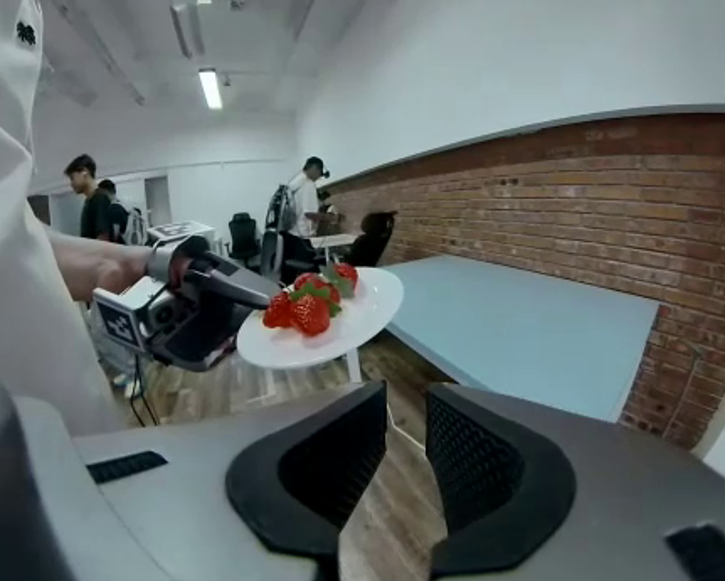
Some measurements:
Which of these two is further from the camera: the point at (x=419, y=207), the point at (x=529, y=118)? Answer in a sentence. -> Comparing how far the point at (x=419, y=207) and the point at (x=529, y=118) are from the camera, the farther is the point at (x=419, y=207).
Work out how far the plate is from the camera's viewpoint. Answer in a sentence. If it isn't there, say null. -> In camera coordinates, the plate has a depth of 8.0 inches.
Give a pixel on any table, and its distance along the optical axis in inches. If it isn't there, say null. -> (x=535, y=322), 25.1 inches
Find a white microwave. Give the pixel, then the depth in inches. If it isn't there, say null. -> null
